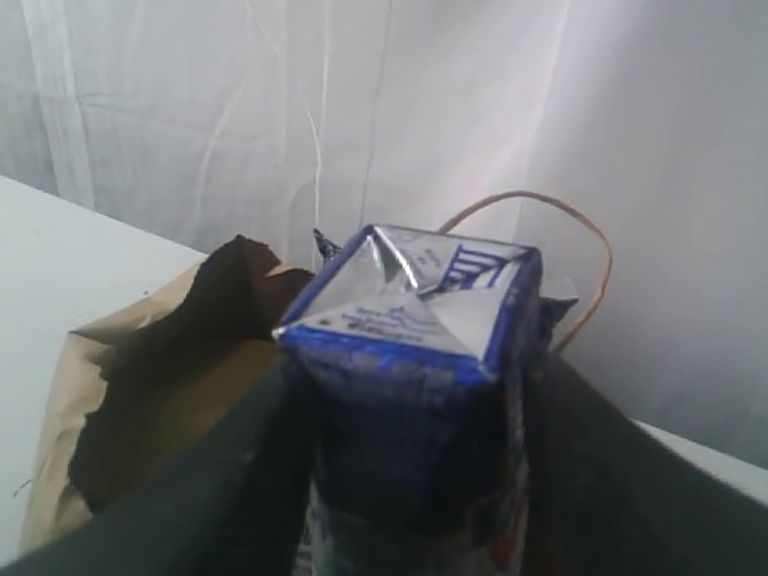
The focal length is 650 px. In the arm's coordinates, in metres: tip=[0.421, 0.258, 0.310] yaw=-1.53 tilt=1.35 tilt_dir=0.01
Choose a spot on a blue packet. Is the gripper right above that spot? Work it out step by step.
Blue packet: pixel (407, 338)
Where the gripper would land: (402, 403)
Offset right in the image ≈ -0.002 m
Offset up in the image ≈ -0.007 m, ignoring height (the point only appears above the landing spot because of the viewpoint)
Image right, in the arm's axes = (cos(yaw), sin(yaw)) = (cos(-1.53), sin(-1.53)) = (0.041, -0.999)
Image up, in the arm's axes = (-sin(yaw), cos(yaw)) = (0.999, 0.041)
Move = offset right × image right + offset up × image up = -0.002 × (0.041, -0.999) + (-0.007) × (0.999, 0.041) = (-0.007, 0.002) m
Goal = tip + move = (0.421, 0.258) + (-0.007, 0.002) = (0.414, 0.260) m
Distance to move = √((-0.007)² + 0.002²) = 0.007 m
Lined up (within 0.02 m)? 0.007 < 0.02, so yes
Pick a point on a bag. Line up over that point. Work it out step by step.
Bag: pixel (128, 377)
Where the gripper would land: (402, 403)
Offset right in the image ≈ -0.077 m
Offset up in the image ≈ 0.073 m
Image right, in the arm's axes = (cos(yaw), sin(yaw)) = (cos(-1.53), sin(-1.53)) = (0.041, -0.999)
Image up, in the arm's axes = (-sin(yaw), cos(yaw)) = (0.999, 0.041)
Move = offset right × image right + offset up × image up = -0.077 × (0.041, -0.999) + 0.073 × (0.999, 0.041) = (0.070, 0.080) m
Goal = tip + move = (0.421, 0.258) + (0.070, 0.080) = (0.491, 0.338) m
Distance to move = √(0.070² + 0.080²) = 0.106 m
Lined up before the move (within 0.02 m)? 0.106 ≥ 0.02, so no
